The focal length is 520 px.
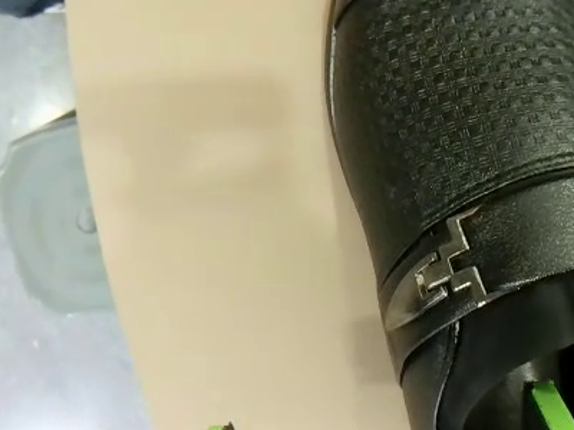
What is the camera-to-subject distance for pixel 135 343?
19.6cm

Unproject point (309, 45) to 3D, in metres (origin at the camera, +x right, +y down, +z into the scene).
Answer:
(0.007, -0.059, 0.174)

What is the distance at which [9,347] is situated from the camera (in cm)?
112.4

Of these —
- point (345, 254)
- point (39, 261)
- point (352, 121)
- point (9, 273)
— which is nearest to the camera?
point (352, 121)

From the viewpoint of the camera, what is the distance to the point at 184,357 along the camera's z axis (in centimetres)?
19.9

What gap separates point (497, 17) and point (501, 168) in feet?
0.15

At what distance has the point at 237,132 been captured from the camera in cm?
18.0

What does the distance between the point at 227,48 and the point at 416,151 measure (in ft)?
0.26

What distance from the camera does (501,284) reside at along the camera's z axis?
0.11 metres

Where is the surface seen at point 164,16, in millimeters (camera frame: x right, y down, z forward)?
(-44, -69, 170)

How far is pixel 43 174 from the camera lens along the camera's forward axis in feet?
2.15

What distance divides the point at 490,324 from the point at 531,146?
0.146ft

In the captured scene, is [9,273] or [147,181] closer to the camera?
[147,181]

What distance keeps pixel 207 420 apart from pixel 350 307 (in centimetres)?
7.9

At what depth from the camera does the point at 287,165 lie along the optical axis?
184 mm

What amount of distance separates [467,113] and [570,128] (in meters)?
0.03

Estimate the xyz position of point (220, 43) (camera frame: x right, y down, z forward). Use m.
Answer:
(-0.024, -0.059, 0.173)

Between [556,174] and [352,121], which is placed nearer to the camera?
[556,174]

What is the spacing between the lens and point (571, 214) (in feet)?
0.35

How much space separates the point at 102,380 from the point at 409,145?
1199 millimetres

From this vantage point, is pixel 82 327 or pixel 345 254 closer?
pixel 345 254

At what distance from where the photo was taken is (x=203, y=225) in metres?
0.19

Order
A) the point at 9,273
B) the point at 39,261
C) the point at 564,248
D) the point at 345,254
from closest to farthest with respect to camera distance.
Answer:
the point at 564,248 < the point at 345,254 < the point at 39,261 < the point at 9,273
